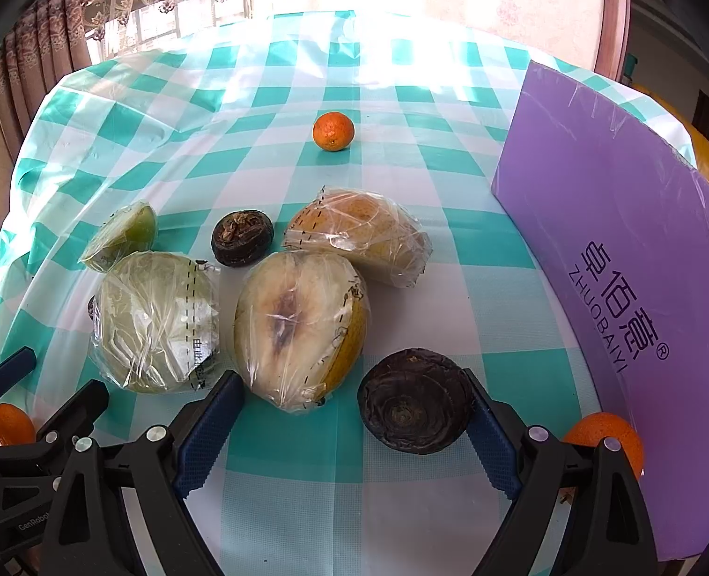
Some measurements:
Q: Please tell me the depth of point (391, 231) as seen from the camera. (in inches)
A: 4.0
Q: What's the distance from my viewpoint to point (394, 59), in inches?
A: 15.0
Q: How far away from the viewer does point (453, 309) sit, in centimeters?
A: 14.1
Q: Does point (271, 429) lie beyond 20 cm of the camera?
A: No.
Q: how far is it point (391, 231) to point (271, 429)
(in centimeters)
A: 9.1
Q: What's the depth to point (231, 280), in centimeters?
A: 15.1
